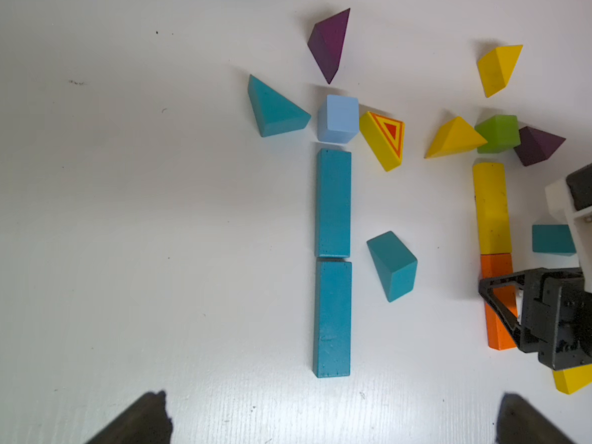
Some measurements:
- Alignment to the green cube, two components please: lateral and vertical. Write numbers in words.
- Right seventeen centimetres / up one centimetre
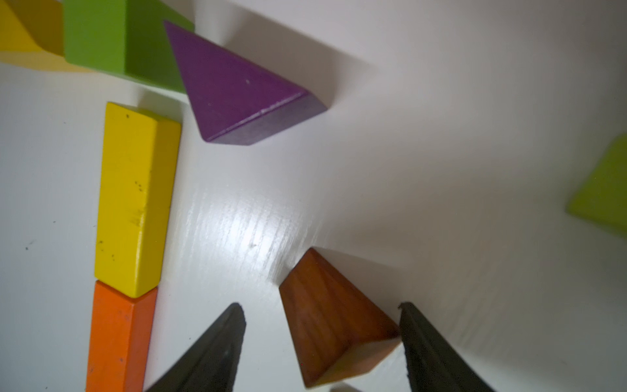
- Alignment to the green cube at 114,37, two components please: lateral and vertical. Write numbers in words.
- Left seven centimetres / up ten centimetres
